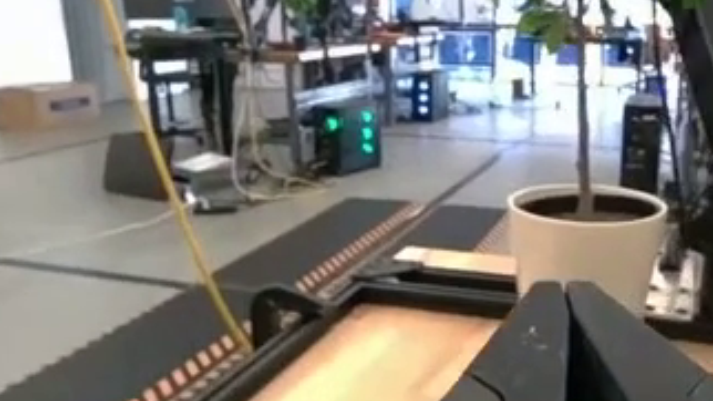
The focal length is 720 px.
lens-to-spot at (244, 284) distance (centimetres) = 295
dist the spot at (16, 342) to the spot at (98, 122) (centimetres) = 373
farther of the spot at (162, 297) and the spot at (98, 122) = spot at (98, 122)
